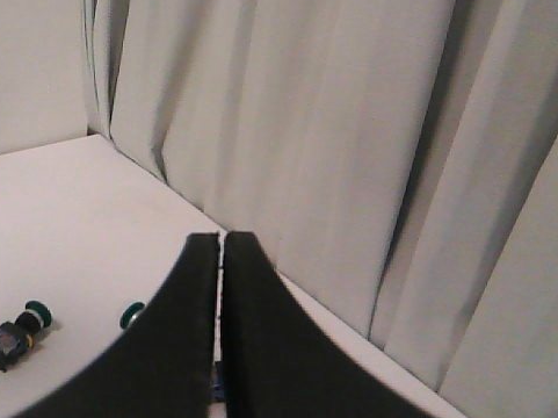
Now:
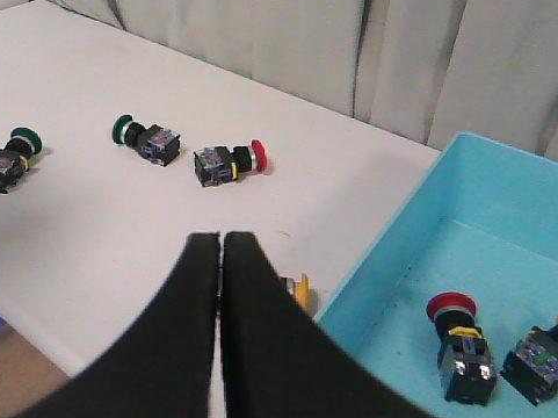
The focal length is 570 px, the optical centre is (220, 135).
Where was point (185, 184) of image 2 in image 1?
hidden
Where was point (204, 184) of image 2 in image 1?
hidden
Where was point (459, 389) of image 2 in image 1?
out of view
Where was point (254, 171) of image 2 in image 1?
hidden
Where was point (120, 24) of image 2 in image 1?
[162, 177]
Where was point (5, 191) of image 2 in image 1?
[4, 369]
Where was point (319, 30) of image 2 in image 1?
[344, 249]
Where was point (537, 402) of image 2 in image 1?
out of view
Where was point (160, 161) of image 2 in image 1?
hidden
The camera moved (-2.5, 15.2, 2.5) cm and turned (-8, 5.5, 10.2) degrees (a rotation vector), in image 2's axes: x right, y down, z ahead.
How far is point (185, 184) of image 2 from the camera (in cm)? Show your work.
Same point in image 1: hidden, so can't triangulate
Depth by eye ≈ 64.7 cm
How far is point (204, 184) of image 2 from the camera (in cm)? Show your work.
Same point in image 1: hidden, so can't triangulate
Depth by eye ≈ 64.5 cm
